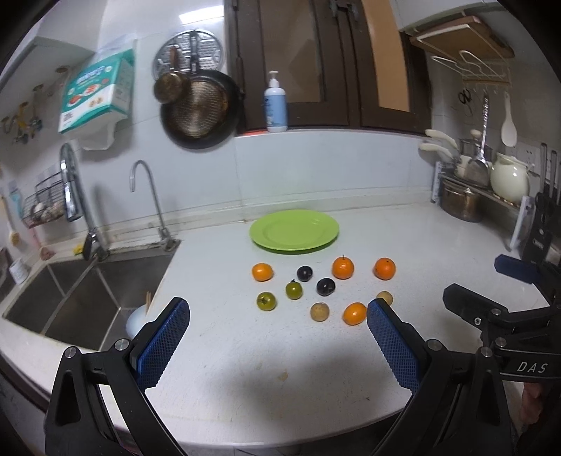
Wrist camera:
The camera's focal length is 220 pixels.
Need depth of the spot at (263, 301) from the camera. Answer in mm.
313 millimetres
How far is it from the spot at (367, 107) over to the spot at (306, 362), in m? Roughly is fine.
0.74 metres
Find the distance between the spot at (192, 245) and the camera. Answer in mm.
531 millimetres
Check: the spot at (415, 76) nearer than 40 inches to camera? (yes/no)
yes
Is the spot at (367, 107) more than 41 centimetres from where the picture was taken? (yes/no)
yes
